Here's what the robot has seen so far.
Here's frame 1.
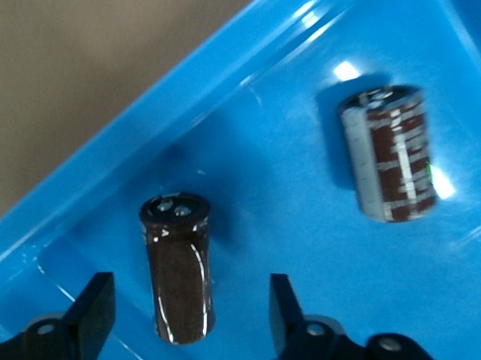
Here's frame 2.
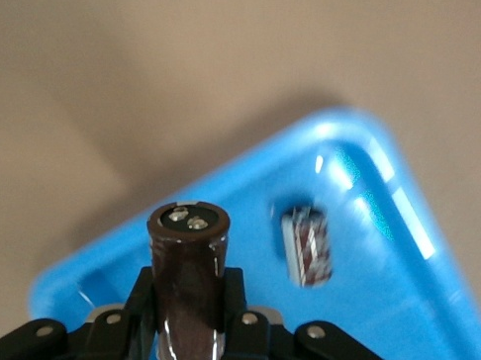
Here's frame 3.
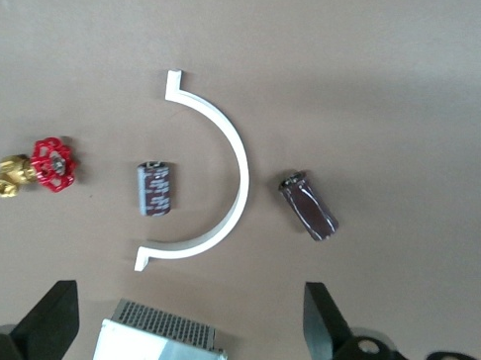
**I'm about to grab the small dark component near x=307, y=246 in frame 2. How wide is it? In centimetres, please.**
2.8 centimetres

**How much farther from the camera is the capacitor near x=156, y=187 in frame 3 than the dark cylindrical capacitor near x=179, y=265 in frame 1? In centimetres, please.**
20.5 centimetres

